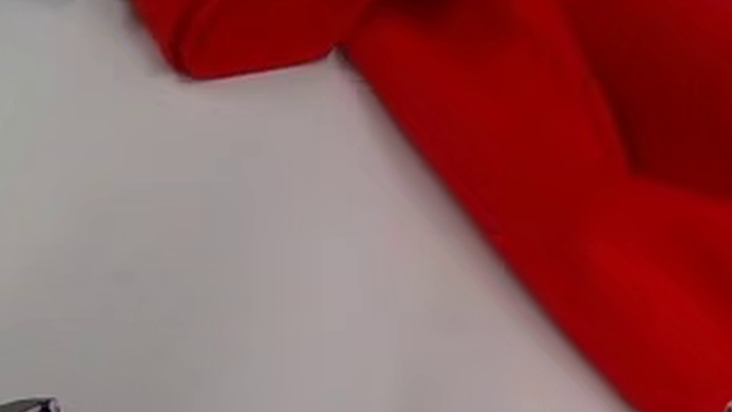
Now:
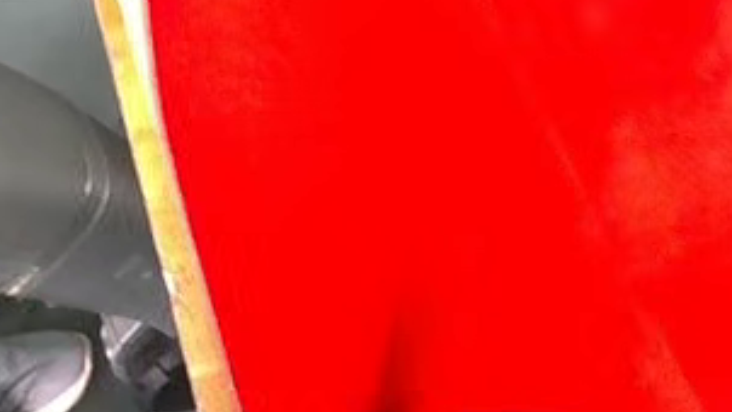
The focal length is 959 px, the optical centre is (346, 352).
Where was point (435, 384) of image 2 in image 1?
moved
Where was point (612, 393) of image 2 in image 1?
moved
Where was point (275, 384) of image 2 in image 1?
moved
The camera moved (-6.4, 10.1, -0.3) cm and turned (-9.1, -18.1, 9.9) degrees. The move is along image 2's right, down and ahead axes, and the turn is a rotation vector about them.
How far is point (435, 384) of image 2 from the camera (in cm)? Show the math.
Same point in image 1: it moved, so can't triangulate
Depth by eye ≈ 9.0 cm
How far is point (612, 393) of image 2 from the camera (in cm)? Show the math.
Same point in image 1: it moved, so can't triangulate
Depth by eye ≈ 9.0 cm
